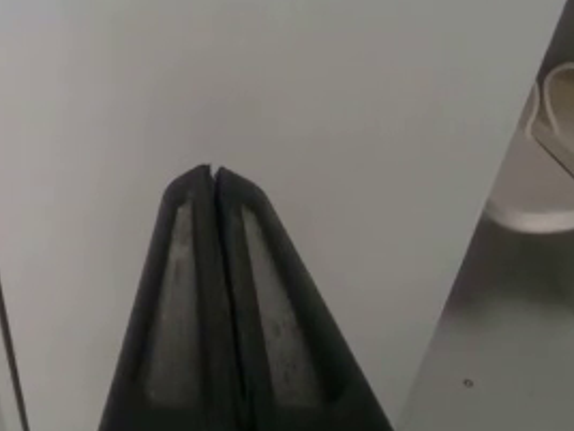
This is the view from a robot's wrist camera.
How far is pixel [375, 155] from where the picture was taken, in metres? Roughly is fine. 0.30 m
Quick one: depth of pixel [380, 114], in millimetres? 288 mm
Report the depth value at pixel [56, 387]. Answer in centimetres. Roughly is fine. 34 cm
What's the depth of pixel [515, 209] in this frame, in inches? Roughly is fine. 17 in
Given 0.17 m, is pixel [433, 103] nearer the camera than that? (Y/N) N
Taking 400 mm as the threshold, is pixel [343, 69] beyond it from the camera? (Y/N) N
